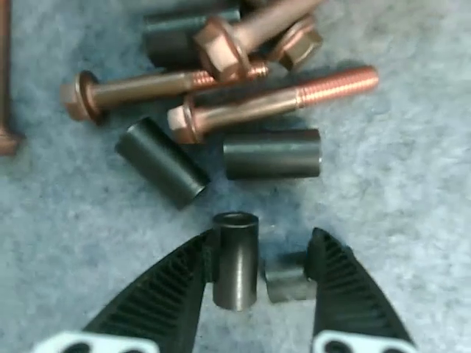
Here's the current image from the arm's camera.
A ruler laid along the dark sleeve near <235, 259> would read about 4 cm.
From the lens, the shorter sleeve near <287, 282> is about 13 cm away.
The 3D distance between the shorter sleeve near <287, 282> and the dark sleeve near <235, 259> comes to 3 cm.
